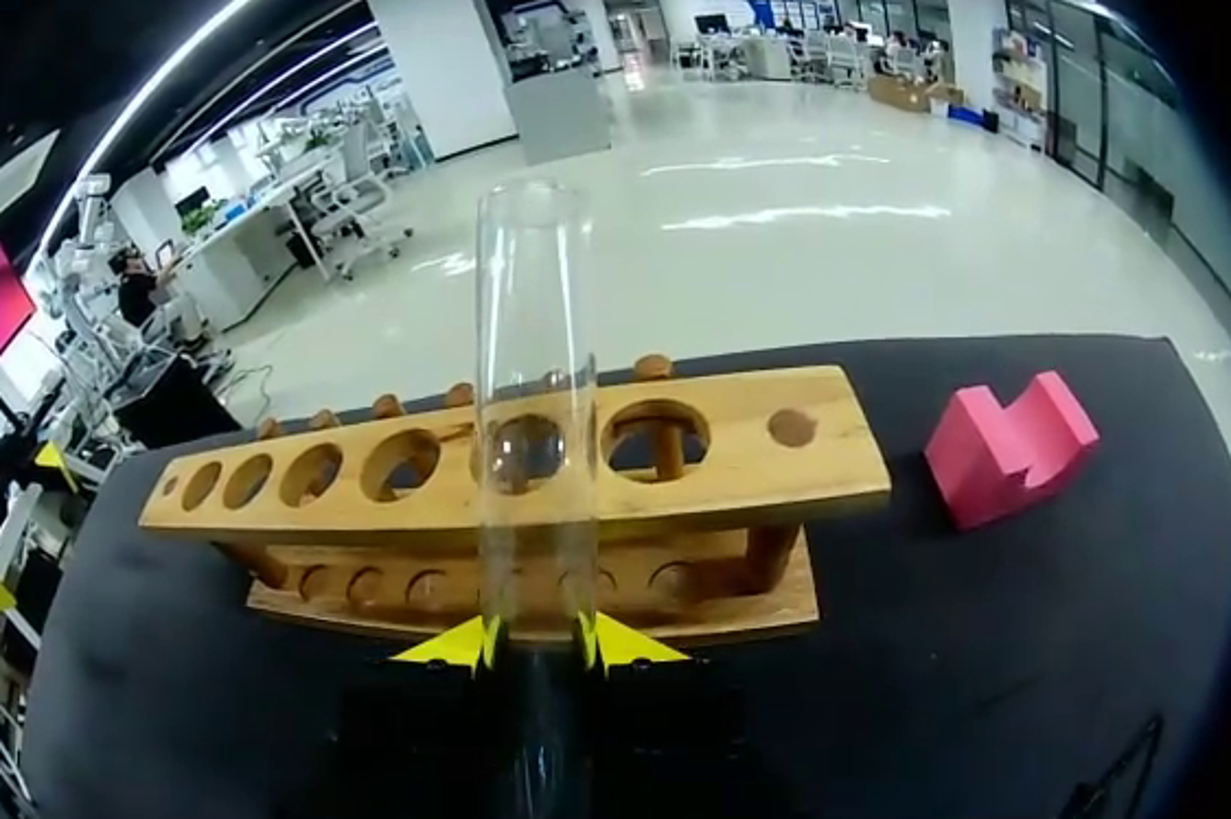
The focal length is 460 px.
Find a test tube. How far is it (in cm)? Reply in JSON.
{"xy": [535, 368], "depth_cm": 9.1}
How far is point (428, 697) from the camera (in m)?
0.069
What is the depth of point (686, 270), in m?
1.693
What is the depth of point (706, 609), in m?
0.134
